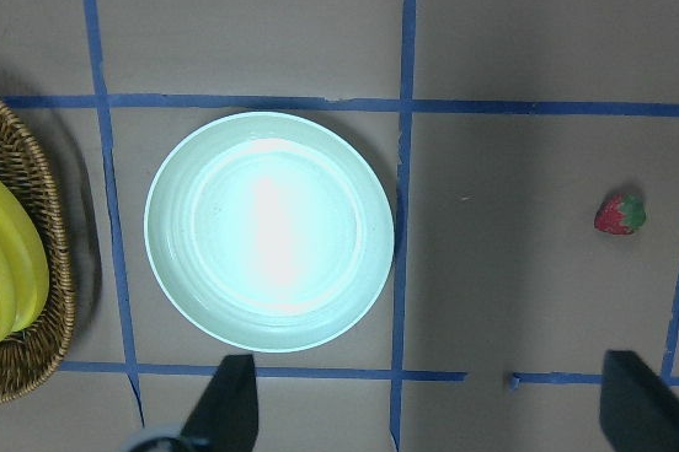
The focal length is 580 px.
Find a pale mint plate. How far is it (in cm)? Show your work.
Position in the image: (268, 219)
Edge pixels: (144, 232), (393, 232)
Span in pixels = 393 - 144 = 249 px
Real span: about 19.6 cm
Distance from the camera = focal length * real span / span in pixels = 580 * 19.6 / 249 = 45.7 cm
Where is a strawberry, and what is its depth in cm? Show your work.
Position in the image: (620, 216)
Edge pixels: (618, 233), (623, 194)
Span in pixels = sqrt((623 - 618)^2 + (233 - 194)^2) = 39 px
Real span: about 3.0 cm
Distance from the camera = focal length * real span / span in pixels = 580 * 3.0 / 39 = 44.6 cm
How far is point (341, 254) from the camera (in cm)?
47.3
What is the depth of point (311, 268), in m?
0.477
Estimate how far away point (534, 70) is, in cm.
43.8
